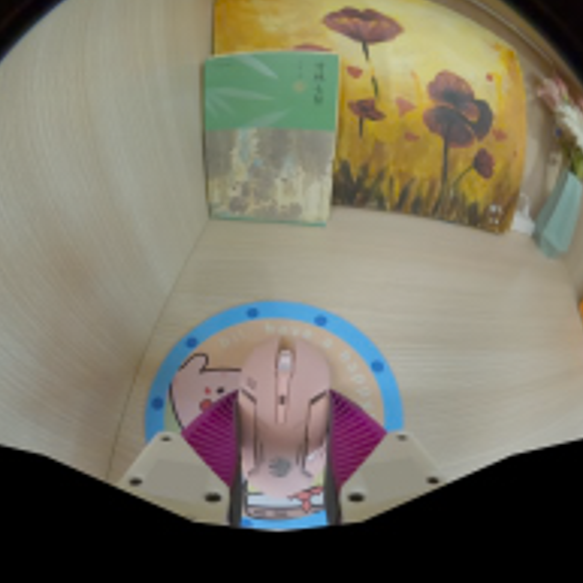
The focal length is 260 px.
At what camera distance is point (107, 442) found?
154 mm

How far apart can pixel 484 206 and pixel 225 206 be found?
0.406 meters

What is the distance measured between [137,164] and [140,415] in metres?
0.220

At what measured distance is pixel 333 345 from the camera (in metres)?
0.231

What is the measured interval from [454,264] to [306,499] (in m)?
0.316

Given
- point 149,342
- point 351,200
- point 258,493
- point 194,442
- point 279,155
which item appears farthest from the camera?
point 351,200

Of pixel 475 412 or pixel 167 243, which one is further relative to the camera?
pixel 167 243

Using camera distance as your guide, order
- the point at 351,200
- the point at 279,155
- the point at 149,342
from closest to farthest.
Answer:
the point at 149,342 < the point at 279,155 < the point at 351,200

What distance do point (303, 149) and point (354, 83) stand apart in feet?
0.415

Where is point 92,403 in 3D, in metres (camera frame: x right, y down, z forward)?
(-0.152, 0.087, 0.145)

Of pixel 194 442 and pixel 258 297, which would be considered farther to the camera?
pixel 258 297

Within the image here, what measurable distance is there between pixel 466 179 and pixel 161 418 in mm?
479

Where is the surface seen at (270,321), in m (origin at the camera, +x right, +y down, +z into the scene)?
(-0.020, 0.029, 0.249)

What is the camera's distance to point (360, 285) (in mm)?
280

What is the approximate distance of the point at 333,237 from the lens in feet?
1.091

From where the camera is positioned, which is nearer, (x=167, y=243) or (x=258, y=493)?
(x=258, y=493)

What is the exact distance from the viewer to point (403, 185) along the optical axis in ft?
1.098

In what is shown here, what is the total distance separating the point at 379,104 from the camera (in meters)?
0.269

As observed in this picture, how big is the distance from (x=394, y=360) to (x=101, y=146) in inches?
11.73

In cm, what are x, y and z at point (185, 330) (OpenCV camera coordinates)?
(-10.3, 3.9, 24.3)

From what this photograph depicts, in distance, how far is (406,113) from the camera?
26.8 cm

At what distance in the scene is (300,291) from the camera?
27.5cm

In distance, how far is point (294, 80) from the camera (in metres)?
0.233
